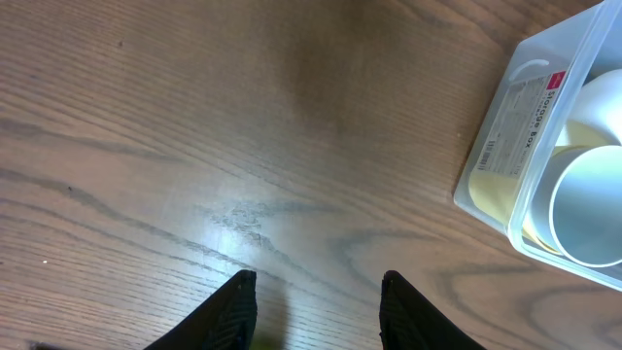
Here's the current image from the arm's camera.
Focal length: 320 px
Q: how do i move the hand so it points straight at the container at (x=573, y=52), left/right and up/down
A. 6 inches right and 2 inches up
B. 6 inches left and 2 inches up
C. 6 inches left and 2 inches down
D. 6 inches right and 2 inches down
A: A
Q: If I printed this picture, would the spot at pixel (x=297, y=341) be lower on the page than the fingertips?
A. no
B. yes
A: B
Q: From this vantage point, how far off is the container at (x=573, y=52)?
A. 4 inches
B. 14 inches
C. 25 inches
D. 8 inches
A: D
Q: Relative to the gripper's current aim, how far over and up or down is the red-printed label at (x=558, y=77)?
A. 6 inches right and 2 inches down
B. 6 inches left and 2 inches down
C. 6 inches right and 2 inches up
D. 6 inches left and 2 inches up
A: C
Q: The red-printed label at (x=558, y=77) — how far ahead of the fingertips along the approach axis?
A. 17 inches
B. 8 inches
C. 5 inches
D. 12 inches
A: C
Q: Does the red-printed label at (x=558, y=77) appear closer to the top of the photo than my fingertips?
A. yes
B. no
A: A
